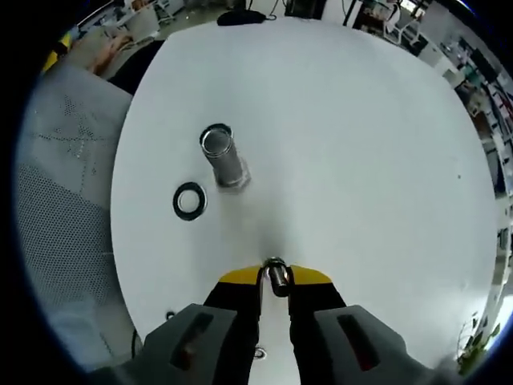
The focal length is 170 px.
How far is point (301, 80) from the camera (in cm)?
18.8
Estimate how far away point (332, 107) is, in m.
0.180
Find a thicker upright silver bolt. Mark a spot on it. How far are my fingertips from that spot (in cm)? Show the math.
Where the fingertips would meet: at (282, 262), depth ~ 12.8 cm
Thicker upright silver bolt: at (219, 155), depth ~ 8.9 cm
Ahead = object depth - fingertip depth = 8.9 - 12.8 = -3.9 cm
Right of the fingertips ~ -3.8 cm
Down from the fingertips ~ -7.6 cm
Distance = sqrt(ahead**2 + right**2 + down**2) = sqrt((-3.9)**2 + (-3.8)**2 + (-7.6)**2) = 9.3 cm
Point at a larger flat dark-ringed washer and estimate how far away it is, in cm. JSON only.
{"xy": [191, 200], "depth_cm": 14.8}
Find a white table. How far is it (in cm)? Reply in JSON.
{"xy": [361, 160], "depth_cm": 16.5}
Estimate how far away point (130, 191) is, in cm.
14.8
